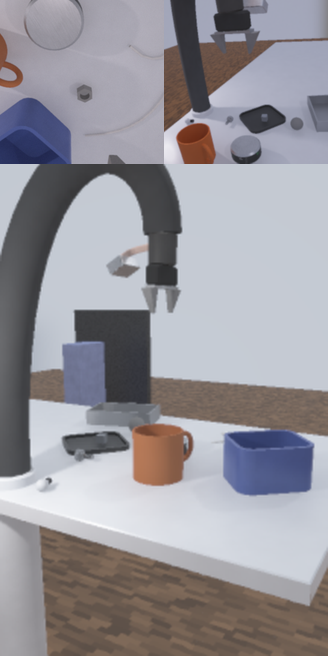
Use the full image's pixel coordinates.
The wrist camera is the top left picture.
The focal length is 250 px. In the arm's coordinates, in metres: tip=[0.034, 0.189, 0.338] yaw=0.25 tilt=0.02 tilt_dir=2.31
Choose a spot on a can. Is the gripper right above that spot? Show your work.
Can: pixel (54, 19)
Where the gripper would land: (58, 12)
Gap right in the image ≈ -0.005 m
Gap up in the image ≈ -0.009 m
Image right, in the arm's axes = (cos(yaw), sin(yaw)) = (cos(0.25), sin(0.25)) = (0.969, 0.247)
Image up, in the arm's axes = (-sin(yaw), cos(yaw)) = (-0.247, 0.969)
Move = gap right × image right + gap up × image up = -0.005 × (0.969, 0.247) + (-0.009) × (-0.247, 0.969) = (-0.003, -0.010) m
Goal = tip + move = (0.034, 0.189) + (-0.003, -0.010) = (0.031, 0.179) m
Length of the move = √((-0.003)² + (-0.010)²) = 0.010 m
Lined up (within 0.02 m)? 0.010 < 0.02, so yes
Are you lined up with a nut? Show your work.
Nut: pixel (85, 97)
Where the gripper would land: (58, 12)
Gap right in the image ≈ 0.049 m
Gap up in the image ≈ -0.157 m
Image right, in the arm's axes = (cos(yaw), sin(yaw)) = (cos(0.25), sin(0.25)) = (0.969, 0.247)
Image up, in the arm's axes = (-sin(yaw), cos(yaw)) = (-0.247, 0.969)
Move = gap right × image right + gap up × image up = 0.049 × (0.969, 0.247) + (-0.157) × (-0.247, 0.969) = (0.086, -0.140) m
Goal = tip + move = (0.034, 0.189) + (0.086, -0.140) = (0.120, 0.049) m
Length of the move = √(0.086² + (-0.140)²) = 0.164 m
Lined up (within 0.02 m)? 0.164 ≥ 0.02, so no
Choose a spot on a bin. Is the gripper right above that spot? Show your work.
Bin: pixel (25, 148)
Where the gripper would land: (58, 12)
Gap right in the image ≈ -0.066 m
Gap up in the image ≈ -0.291 m
Image right, in the arm's axes = (cos(yaw), sin(yaw)) = (cos(0.25), sin(0.25)) = (0.969, 0.247)
Image up, in the arm's axes = (-sin(yaw), cos(yaw)) = (-0.247, 0.969)
Move = gap right × image right + gap up × image up = -0.066 × (0.969, 0.247) + (-0.291) × (-0.247, 0.969) = (0.008, -0.298) m
Goal = tip + move = (0.034, 0.189) + (0.008, -0.298) = (0.042, -0.109) m
Length of the move = √(0.008² + (-0.298)²) = 0.298 m
Lined up (within 0.02 m)? 0.298 ≥ 0.02, so no
